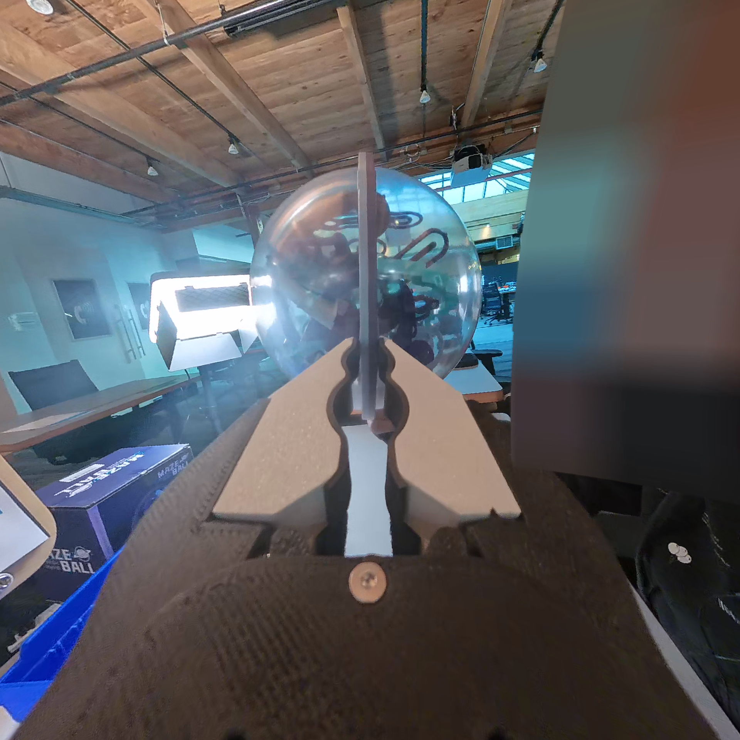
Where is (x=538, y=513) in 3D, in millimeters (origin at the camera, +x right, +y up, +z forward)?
(35, -30, 65)

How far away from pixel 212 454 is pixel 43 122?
17.803 feet

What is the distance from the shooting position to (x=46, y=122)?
3.320m

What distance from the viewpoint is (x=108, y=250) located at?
4.714 m

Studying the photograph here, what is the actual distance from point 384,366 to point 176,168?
610.6 centimetres

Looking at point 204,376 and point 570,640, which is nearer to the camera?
point 570,640

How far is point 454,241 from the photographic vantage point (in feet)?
0.551

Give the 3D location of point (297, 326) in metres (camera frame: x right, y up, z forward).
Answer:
(-0.038, 0.023, 0.163)

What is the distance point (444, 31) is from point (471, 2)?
0.311m

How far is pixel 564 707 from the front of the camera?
39mm

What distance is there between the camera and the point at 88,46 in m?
2.559

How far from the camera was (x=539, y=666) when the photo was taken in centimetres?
4.2

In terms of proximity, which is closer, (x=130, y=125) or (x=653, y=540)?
(x=653, y=540)

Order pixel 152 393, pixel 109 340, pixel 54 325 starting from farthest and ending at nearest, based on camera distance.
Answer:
1. pixel 109 340
2. pixel 54 325
3. pixel 152 393

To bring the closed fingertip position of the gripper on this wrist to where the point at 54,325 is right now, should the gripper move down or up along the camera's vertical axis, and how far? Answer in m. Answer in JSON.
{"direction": "up", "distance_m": 0.564}

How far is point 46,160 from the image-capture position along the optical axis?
366.4 cm

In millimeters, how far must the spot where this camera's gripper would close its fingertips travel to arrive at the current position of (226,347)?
795

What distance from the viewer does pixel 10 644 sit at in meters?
1.017

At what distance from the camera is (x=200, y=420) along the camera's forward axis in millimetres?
3650

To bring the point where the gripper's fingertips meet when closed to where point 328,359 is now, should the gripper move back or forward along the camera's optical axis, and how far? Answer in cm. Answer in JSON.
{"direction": "back", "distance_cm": 3.7}

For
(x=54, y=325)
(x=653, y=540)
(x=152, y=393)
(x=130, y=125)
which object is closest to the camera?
(x=653, y=540)

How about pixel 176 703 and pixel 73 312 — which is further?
pixel 73 312

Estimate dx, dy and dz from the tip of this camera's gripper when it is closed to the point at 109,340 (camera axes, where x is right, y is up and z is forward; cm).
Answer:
(-382.4, 41.2, 440.0)

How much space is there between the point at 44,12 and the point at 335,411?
373.5cm

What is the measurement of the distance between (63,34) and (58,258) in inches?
103.76

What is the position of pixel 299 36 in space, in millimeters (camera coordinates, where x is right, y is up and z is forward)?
(-627, 2979, 2770)

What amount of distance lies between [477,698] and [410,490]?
0.034m
